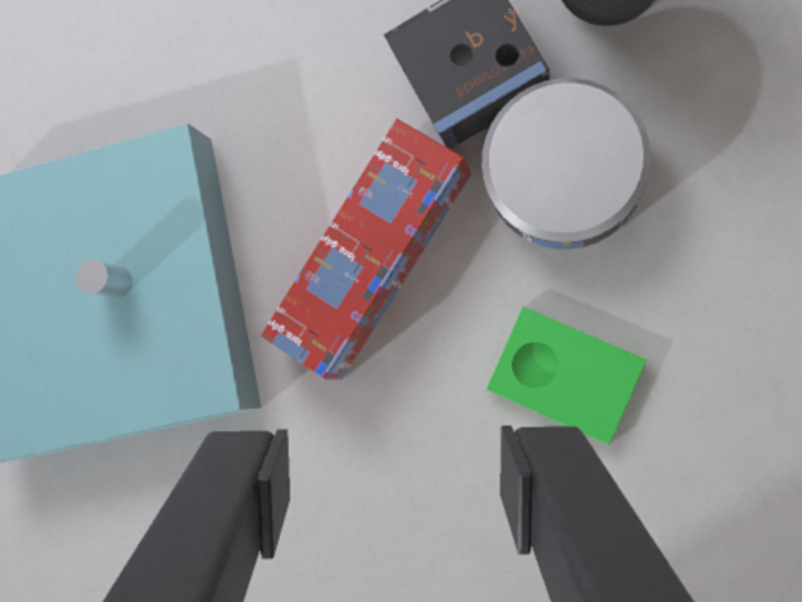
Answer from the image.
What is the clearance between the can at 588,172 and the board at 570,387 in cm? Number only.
3
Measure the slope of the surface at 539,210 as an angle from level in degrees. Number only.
0
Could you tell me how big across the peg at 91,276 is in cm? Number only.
2
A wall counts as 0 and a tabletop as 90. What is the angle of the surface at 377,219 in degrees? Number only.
90
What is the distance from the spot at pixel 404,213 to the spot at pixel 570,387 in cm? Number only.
13
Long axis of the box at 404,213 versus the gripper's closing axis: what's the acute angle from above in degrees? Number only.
56
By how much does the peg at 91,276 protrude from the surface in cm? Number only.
3
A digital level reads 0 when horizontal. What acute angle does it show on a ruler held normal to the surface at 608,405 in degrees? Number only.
90
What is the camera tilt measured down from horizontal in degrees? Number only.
78
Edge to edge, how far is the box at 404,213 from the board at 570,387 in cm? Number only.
6
